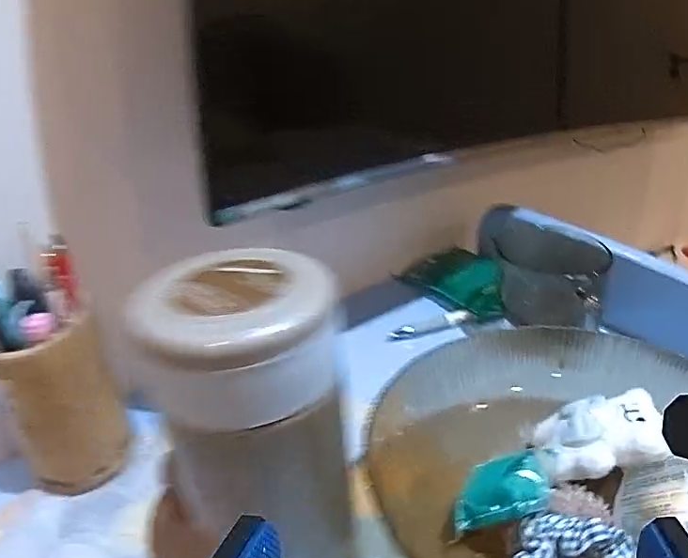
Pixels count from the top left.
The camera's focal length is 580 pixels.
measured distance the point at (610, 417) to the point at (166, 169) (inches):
14.3
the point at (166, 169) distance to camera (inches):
16.8
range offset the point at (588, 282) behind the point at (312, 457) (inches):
10.1
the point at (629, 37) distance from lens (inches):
21.7
